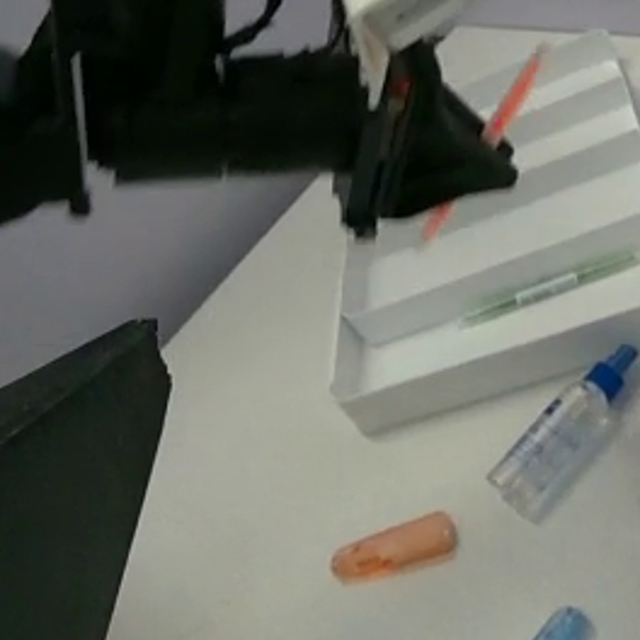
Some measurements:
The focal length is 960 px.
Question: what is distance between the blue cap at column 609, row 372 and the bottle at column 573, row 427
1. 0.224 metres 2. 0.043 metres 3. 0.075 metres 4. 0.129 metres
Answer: 2

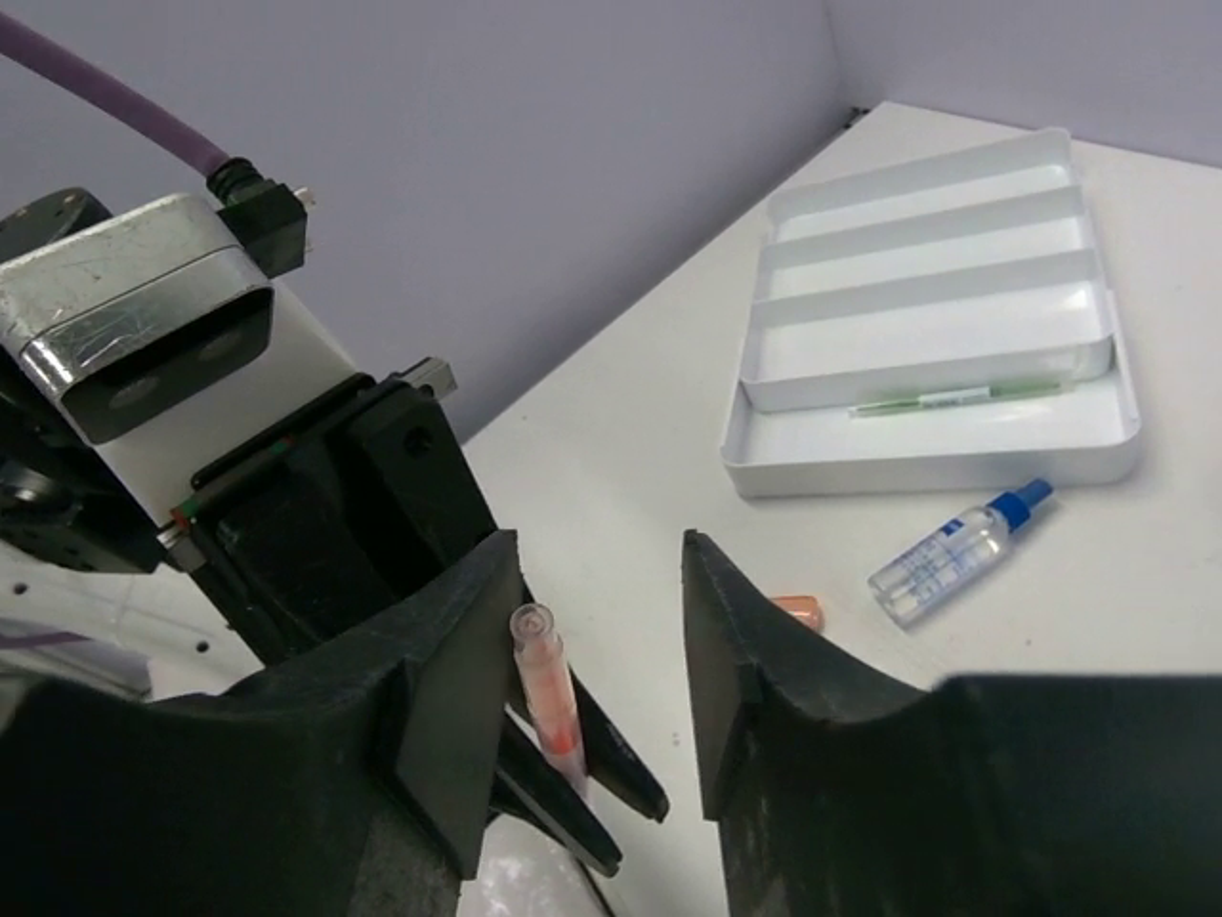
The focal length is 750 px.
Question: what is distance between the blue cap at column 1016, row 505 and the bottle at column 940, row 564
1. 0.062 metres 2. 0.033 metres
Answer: 1

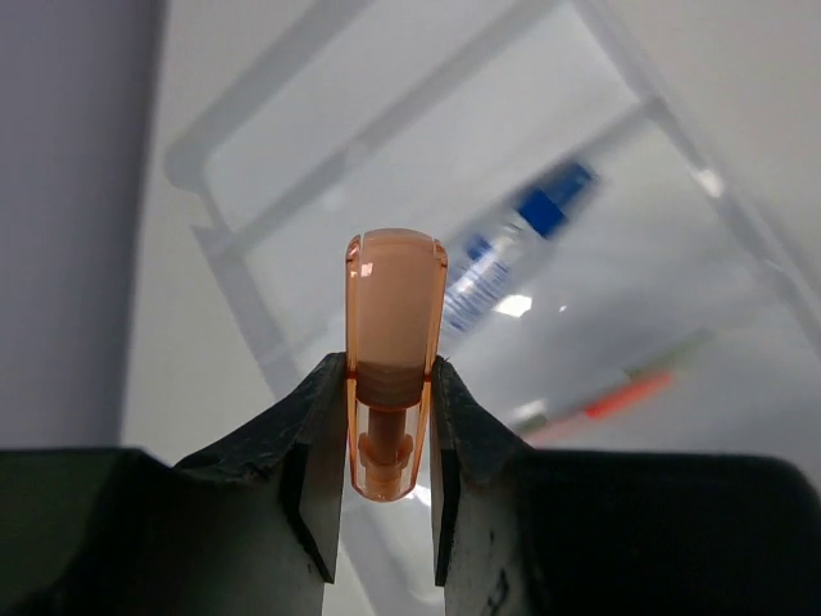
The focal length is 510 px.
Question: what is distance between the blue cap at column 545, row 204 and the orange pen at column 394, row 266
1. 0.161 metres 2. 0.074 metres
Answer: 1

